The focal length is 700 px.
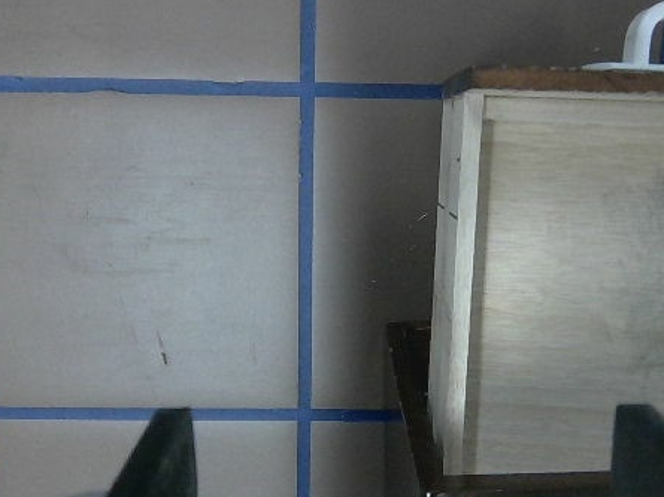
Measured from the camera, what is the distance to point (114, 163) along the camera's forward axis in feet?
1.56

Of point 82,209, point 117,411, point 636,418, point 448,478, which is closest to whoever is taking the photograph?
point 636,418

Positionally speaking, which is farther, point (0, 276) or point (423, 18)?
point (0, 276)

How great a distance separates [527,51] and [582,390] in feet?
0.73

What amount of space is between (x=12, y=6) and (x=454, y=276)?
1.096 ft

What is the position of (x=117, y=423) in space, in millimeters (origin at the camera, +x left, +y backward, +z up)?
(158, -522, -129)

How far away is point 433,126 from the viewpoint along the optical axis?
0.47m

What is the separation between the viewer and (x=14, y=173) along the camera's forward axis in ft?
1.57

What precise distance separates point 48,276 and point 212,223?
122mm

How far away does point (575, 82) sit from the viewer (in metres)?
0.28

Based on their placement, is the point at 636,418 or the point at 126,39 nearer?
the point at 636,418

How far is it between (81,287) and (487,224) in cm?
29.4

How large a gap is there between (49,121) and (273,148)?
0.15m

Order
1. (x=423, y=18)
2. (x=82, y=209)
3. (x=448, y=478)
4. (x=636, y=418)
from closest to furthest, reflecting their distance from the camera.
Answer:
(x=636, y=418), (x=448, y=478), (x=423, y=18), (x=82, y=209)

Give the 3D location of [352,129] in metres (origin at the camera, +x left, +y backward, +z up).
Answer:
(-0.014, -0.470, 0.081)

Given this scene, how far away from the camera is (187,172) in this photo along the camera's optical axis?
47.8 centimetres

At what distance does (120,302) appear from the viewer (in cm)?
50.0

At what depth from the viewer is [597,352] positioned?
0.37 metres

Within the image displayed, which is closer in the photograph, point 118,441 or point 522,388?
point 522,388

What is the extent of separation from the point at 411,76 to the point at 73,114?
0.23 meters

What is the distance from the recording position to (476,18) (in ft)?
1.49

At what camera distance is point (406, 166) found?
1.560 ft

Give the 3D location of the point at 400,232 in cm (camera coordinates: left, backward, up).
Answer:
(-4.8, -48.6, 1.2)
